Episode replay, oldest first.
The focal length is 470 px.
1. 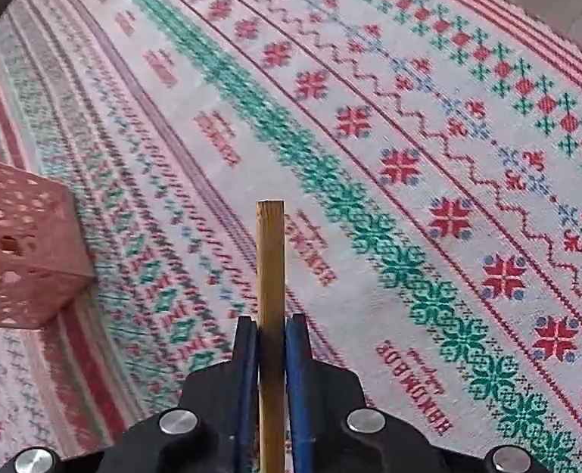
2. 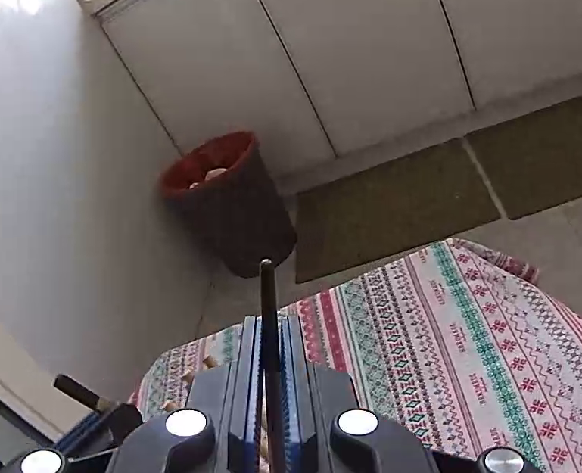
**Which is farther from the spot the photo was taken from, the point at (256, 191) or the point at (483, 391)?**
point at (256, 191)

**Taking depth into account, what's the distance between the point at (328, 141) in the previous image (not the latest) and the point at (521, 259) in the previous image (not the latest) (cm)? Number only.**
9.0

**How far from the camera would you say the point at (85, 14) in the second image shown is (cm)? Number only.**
98.6

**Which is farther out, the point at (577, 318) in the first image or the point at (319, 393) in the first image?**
point at (577, 318) in the first image

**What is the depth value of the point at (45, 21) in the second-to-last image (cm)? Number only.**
33.7

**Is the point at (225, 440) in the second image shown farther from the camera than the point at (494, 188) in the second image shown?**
no

